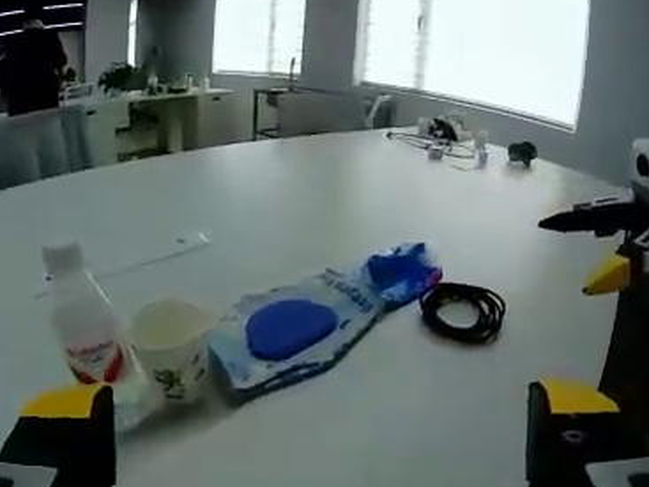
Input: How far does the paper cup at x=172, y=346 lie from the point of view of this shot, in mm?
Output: Approx. 264 millimetres.
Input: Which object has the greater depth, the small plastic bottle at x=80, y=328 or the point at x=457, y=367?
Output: The point at x=457, y=367.
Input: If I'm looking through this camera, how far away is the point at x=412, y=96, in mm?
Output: Approx. 2478 millimetres.
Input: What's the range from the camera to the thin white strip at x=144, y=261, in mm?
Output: Approx. 518 millimetres.
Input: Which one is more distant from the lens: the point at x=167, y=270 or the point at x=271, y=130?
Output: The point at x=271, y=130.
